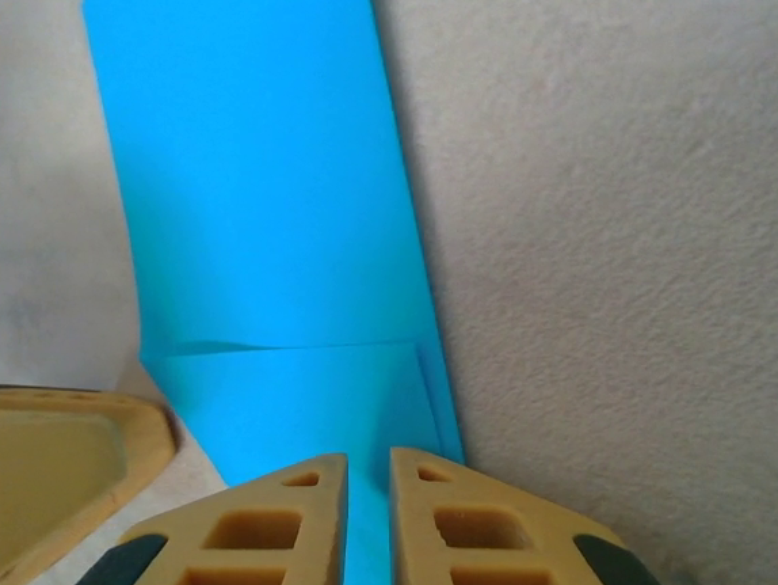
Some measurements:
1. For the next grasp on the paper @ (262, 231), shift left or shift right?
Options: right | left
left
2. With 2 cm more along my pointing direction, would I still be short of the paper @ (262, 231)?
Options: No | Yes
Yes
